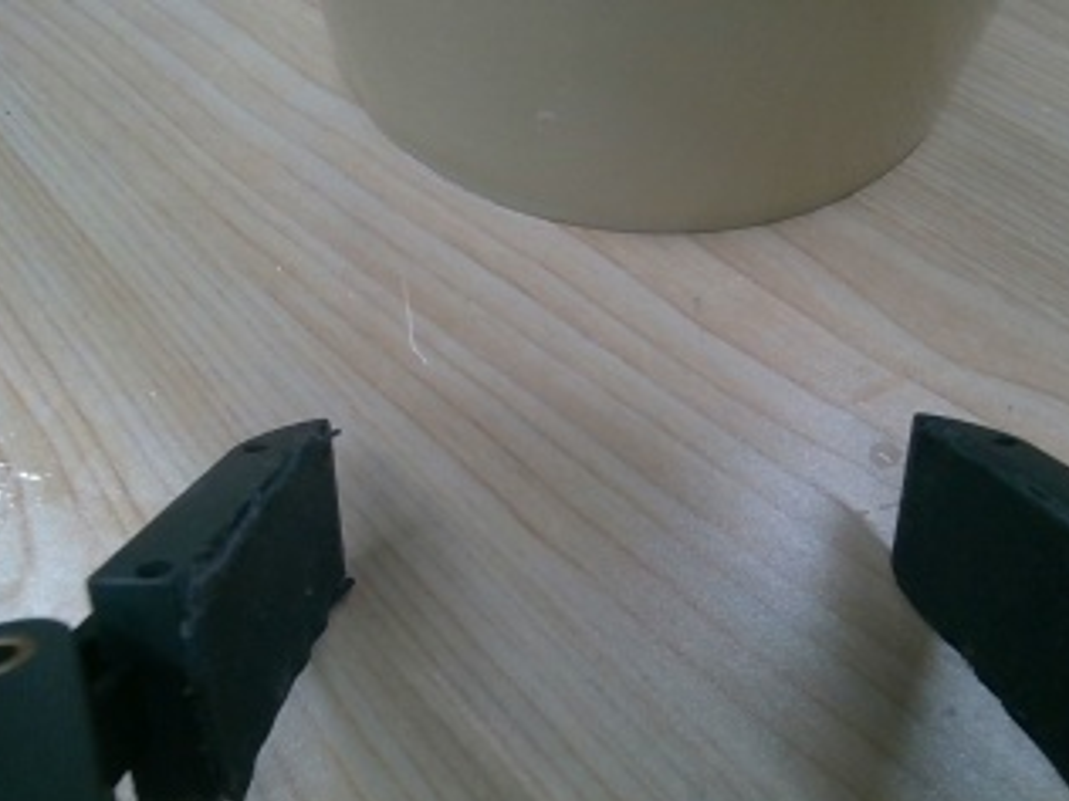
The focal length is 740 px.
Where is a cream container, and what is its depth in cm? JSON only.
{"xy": [654, 103], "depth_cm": 11.0}
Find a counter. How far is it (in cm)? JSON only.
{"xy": [603, 420], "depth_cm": 11.3}
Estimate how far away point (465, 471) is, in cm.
10.9
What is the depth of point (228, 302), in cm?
12.4
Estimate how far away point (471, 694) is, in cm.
9.3
